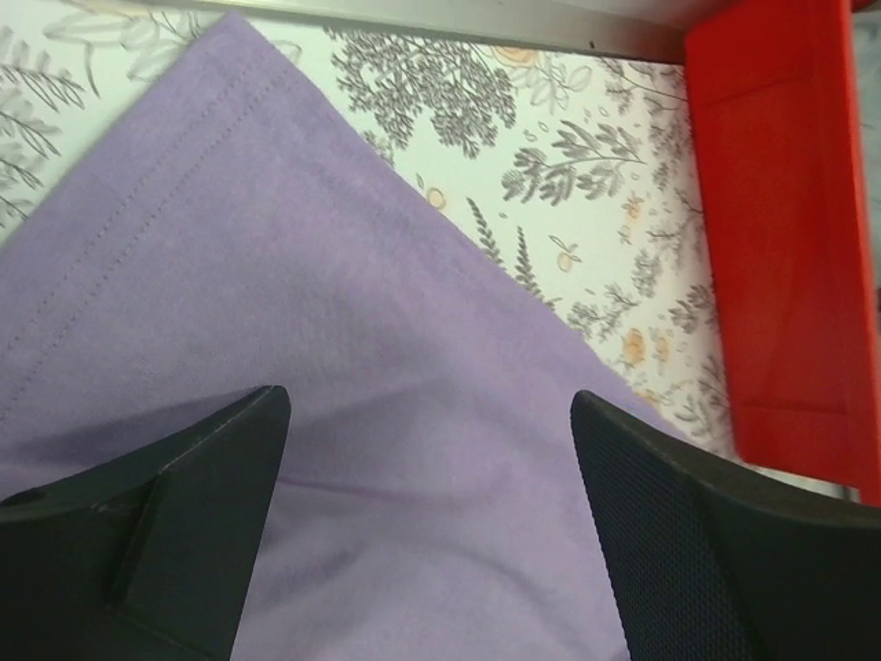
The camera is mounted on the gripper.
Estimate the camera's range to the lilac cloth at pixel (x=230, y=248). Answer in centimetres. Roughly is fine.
roughly 15 cm
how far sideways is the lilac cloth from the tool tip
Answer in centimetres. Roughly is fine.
left by 5 cm
